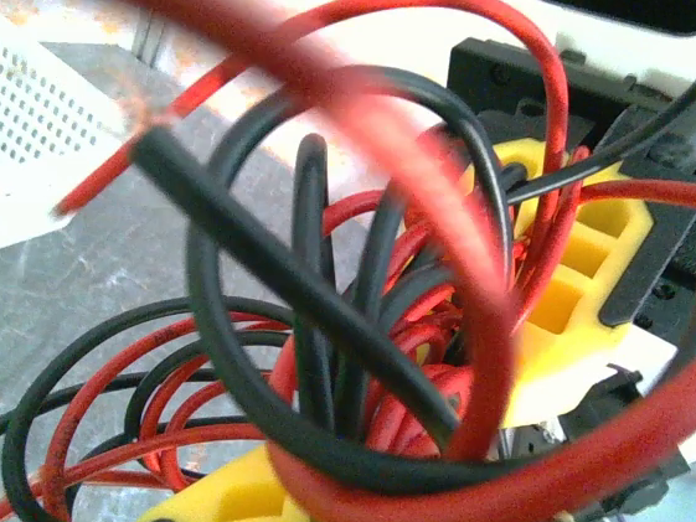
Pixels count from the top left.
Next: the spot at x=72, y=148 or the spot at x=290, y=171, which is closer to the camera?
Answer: spot at x=72, y=148
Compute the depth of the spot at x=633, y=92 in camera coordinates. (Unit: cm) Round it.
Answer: 13
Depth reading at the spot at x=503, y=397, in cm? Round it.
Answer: 5
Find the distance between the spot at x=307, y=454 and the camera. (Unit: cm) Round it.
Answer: 5
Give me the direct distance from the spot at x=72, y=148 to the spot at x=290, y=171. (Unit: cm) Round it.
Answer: 34
